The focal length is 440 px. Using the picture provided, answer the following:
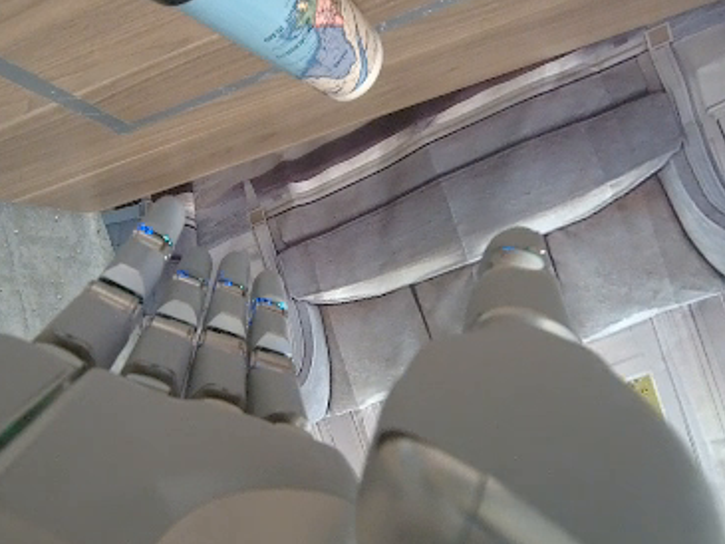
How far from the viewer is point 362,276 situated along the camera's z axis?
713mm

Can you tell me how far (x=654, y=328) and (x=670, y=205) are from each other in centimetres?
15.5

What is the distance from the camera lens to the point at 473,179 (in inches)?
26.69

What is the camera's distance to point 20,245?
54.8 cm

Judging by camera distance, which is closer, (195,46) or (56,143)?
(195,46)

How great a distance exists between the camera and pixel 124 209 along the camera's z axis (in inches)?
29.66

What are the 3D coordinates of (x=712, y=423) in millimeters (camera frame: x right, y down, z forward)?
(468, 195, 673)

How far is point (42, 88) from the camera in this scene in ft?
1.09

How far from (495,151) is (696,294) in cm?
32.0

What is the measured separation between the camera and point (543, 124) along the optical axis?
2.223ft

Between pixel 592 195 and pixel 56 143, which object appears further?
pixel 592 195

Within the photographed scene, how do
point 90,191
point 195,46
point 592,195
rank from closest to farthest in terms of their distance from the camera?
point 195,46
point 90,191
point 592,195

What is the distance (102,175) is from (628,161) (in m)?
0.72

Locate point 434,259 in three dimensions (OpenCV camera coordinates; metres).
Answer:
(0.101, -0.016, 0.688)

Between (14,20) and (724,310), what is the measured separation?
2.724ft

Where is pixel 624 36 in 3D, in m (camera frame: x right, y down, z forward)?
(0.345, -0.292, 0.679)

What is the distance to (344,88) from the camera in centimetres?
35.4

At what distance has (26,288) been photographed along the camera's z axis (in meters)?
0.54

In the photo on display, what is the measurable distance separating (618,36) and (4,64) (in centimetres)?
73.0

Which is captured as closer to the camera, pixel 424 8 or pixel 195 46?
pixel 195 46

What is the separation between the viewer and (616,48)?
685 mm

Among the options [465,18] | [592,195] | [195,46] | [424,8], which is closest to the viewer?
[195,46]

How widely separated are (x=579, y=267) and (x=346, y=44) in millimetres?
490
